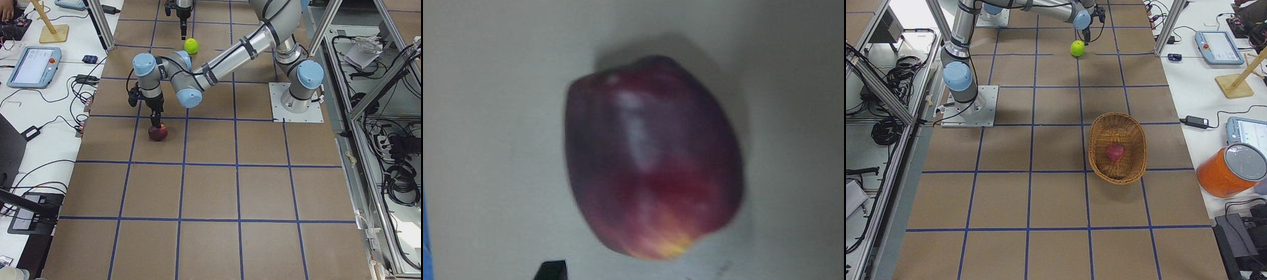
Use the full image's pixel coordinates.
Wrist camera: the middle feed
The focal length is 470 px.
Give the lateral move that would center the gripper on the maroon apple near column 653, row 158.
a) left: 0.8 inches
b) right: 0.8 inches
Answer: a
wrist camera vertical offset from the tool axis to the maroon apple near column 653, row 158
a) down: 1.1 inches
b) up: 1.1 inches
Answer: b
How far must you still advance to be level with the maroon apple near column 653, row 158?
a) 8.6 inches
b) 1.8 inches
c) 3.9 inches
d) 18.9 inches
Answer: b
